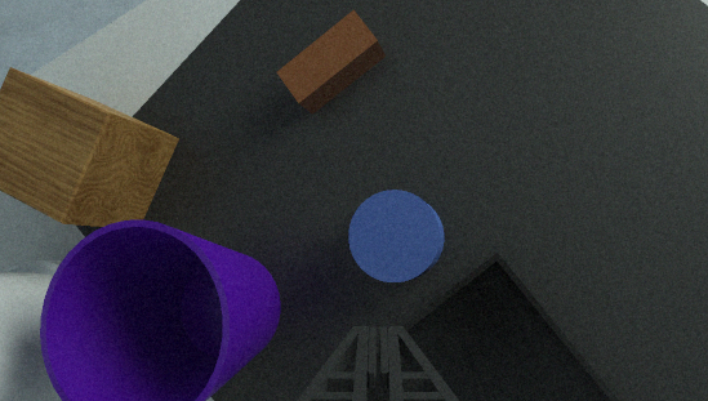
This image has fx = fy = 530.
The distance from the camera to the cup at pixel 151,325 comes out to 28 cm.
The range from the camera to the block at pixel 332,62 is 28 cm.
The camera is separated from the cylinder at pixel 395,236 by 26 cm.
For the surface at 470,80 versus the surface at 219,14, the deeper object is the surface at 219,14.
